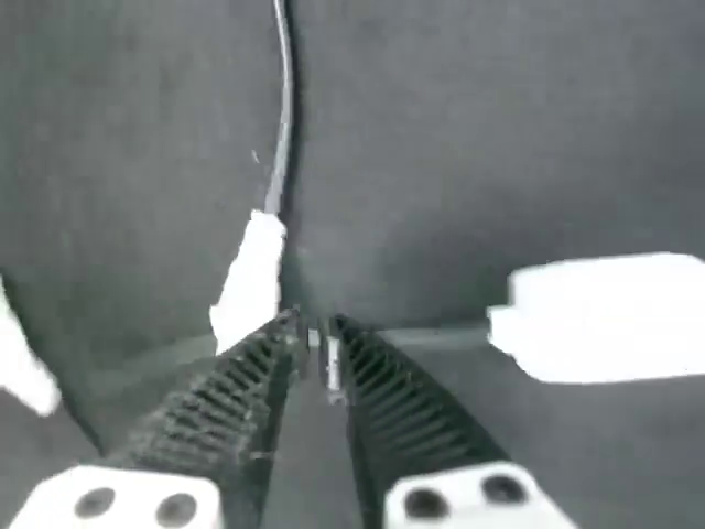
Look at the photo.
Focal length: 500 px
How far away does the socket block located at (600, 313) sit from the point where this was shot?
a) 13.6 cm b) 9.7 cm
a)
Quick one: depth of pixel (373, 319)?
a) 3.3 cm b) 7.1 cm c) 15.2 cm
c)
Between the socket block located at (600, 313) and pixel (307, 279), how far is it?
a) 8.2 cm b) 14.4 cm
a)
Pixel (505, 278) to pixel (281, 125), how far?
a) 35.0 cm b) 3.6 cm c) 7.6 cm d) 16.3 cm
c)
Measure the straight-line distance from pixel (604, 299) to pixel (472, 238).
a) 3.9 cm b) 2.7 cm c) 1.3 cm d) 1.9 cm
a)
